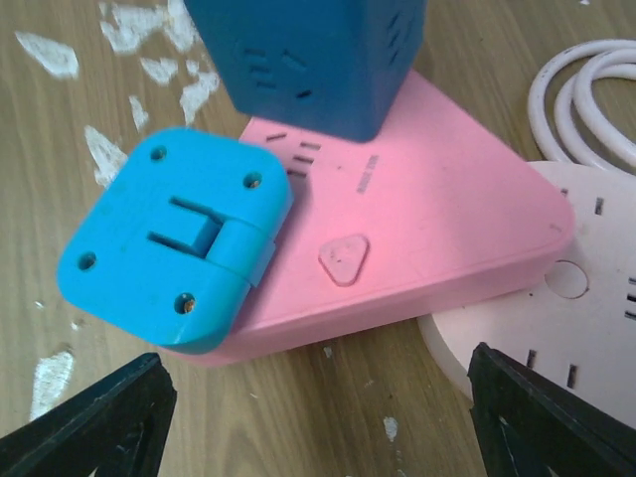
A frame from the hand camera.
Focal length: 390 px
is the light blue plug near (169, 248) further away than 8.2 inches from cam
No.
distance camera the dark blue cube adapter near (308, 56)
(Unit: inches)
About 4.3 inches.
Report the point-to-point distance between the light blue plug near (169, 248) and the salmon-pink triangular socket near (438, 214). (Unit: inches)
About 3.2 inches.
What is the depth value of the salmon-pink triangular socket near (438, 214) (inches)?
About 4.7 inches.
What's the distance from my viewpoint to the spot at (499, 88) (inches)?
About 7.9 inches.
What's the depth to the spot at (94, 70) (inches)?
About 7.4 inches.
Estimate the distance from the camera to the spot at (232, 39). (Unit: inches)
About 4.6 inches.
